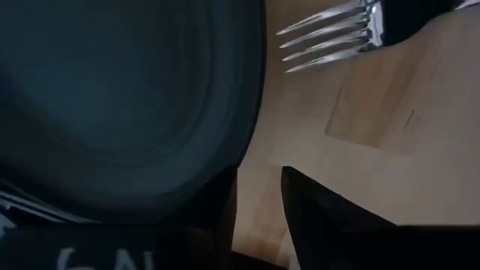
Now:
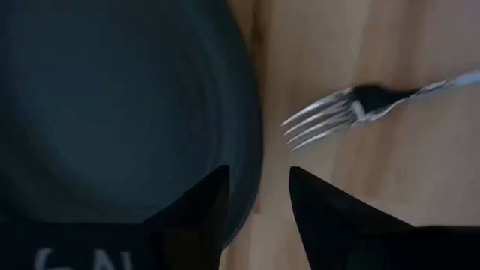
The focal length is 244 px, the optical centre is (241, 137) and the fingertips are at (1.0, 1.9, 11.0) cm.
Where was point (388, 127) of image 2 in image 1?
[409, 56]
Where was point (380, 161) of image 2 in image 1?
[392, 100]
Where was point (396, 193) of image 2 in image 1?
[402, 142]
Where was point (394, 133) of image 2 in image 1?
[416, 65]
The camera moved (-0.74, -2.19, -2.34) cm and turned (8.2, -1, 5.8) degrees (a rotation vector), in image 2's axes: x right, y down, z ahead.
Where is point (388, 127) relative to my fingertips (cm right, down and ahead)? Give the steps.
In image 1: (409, 56)
Lens distortion: small
With the camera's turn undone = (409, 56) rotated by (-8.2, 1, -5.8) degrees = (401, 76)
Parallax in y = 76 - 127 = -51 px
Pixels from centre = 76 - 137 = -61 px
Depth = (focal length * move down - pixels from centre * move ahead) / parallax = (244 * (-2.19) - (-61) * (-2.34)) / (-51) = (-534.36 - 142.74) / (-51) = -677.1 / (-51) = 13.3 cm
Right of the camera = (x - centre x) * depth / focal length = (388 - 241) * 13.3 / 244 = 8.0 cm
Down from the camera = (y - centre y) * depth / focal length = (127 - 137) * 13.3 / 244 = -0.5 cm
Offset = (right, down, depth) - fingertips = (8.0, -0.5, 13.3) - (1.0, 1.9, 11.0) = (7.0, -2.4, 2.3) cm
Between the fingers? no
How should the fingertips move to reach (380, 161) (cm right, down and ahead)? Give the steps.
In image 1: (392, 100)
Lens distortion: small
With the camera's turn undone = (392, 100) rotated by (-8.2, 1, -5.8) degrees = (393, 120)
Parallax in y = 120 - 161 = -41 px
Pixels from centre = 120 - 137 = -17 px
Depth = (focal length * move down - pixels from centre * move ahead) / parallax = (244 * (-2.19) - (-17) * (-2.34)) / (-41) = (-534.36 - 39.78) / (-41) = -574.14 / (-41) = 14.0 cm
Right of the camera = (x - centre x) * depth / focal length = (380 - 241) * 14.0 / 244 = 8.0 cm
Down from the camera = (y - centre y) * depth / focal length = (161 - 137) * 14.0 / 244 = 1.4 cm
Offset = (right, down, depth) - fingertips = (8.0, 1.4, 14.0) - (1.0, 1.9, 11.0) = (7.0, -0.5, 3.0) cm
Between the fingers? no
